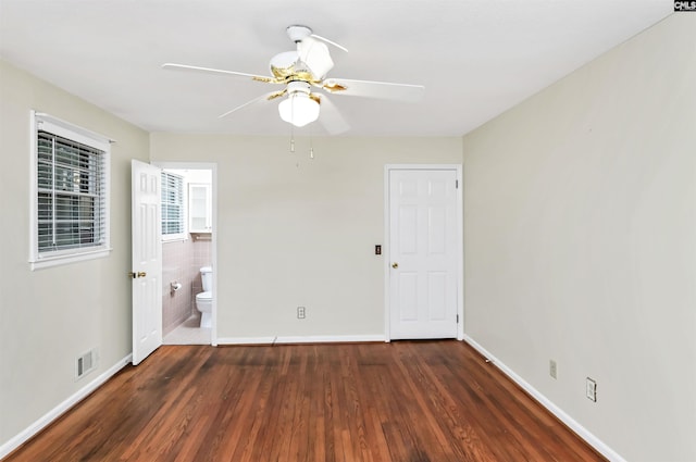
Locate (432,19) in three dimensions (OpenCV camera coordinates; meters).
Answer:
(0.41, -1.04, 1.76)

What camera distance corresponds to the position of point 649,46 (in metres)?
1.85

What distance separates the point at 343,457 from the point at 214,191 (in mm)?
2981

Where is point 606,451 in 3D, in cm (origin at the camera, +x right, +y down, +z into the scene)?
(152, 130, 212)

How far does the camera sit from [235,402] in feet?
9.12

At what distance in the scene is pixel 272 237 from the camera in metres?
4.10

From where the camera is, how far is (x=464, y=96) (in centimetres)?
287

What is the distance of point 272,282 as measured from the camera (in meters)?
4.10

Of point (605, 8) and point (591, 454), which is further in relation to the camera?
point (591, 454)

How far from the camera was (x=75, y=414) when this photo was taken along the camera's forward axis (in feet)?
8.57

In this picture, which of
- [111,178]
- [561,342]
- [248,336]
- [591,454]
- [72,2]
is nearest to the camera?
[72,2]

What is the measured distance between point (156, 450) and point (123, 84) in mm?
2463

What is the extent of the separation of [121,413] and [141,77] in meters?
2.40

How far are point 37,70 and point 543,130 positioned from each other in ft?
11.5

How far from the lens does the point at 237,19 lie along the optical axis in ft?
5.74

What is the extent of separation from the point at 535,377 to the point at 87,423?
3.31 metres

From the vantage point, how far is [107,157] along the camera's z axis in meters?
3.18

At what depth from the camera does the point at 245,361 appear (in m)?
3.60

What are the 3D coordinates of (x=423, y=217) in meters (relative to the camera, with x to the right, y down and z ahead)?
(0.89, -0.15, 4.23)

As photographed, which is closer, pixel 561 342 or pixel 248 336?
pixel 561 342

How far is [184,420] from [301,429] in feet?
2.79

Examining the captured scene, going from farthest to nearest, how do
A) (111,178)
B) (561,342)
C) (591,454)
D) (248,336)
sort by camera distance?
(248,336)
(111,178)
(561,342)
(591,454)

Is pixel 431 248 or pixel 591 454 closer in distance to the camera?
pixel 591 454
